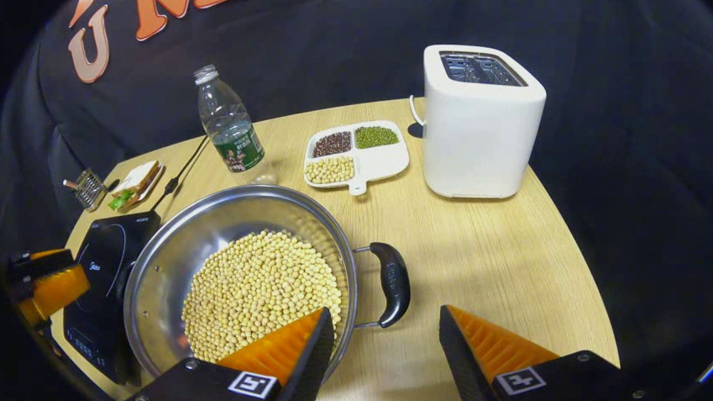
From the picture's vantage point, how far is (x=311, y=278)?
25.0cm

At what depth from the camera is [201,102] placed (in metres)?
0.29

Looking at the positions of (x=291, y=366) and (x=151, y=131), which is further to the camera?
(x=151, y=131)

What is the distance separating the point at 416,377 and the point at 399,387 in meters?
0.02

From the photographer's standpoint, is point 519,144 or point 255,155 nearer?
point 519,144

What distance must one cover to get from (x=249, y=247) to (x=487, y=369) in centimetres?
27.7

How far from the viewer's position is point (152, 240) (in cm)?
25.3

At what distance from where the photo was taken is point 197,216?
0.29m

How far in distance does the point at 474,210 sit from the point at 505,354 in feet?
0.81

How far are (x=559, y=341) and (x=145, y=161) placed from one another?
0.98 meters

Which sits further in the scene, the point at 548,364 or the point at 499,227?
the point at 499,227

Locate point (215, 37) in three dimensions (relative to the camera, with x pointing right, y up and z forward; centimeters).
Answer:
(-34.4, 44.6, 48.9)

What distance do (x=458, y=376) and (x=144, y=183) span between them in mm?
658

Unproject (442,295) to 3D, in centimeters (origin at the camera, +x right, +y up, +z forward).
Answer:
(7.9, -9.9, 23.3)

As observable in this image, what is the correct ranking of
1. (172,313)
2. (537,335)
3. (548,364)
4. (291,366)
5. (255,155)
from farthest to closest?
(255,155) → (172,313) → (537,335) → (291,366) → (548,364)

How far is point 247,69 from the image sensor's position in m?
0.57

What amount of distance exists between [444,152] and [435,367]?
237 millimetres

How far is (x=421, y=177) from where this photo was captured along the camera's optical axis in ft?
1.20

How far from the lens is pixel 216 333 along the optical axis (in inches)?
8.72

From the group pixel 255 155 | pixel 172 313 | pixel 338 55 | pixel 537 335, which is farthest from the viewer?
pixel 338 55

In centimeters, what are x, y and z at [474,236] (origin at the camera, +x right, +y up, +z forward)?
(12.6, -4.3, 27.7)

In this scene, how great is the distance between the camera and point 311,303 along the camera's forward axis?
0.759 ft

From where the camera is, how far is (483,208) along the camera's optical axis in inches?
11.95
